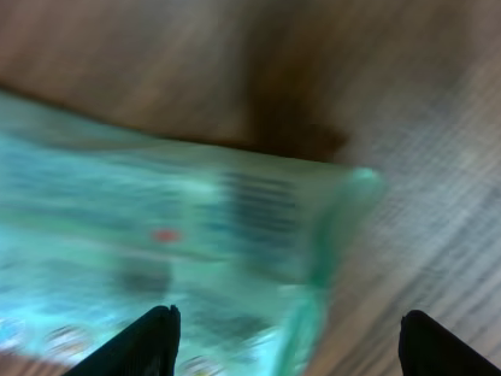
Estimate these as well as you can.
In the camera picture, the vertical way to aim at the teal packet is up.
The arm's lateral step to align the jaws with the teal packet is 0.056 m left.
The along-axis distance from the fingertips to the teal packet works out to 0.020 m.
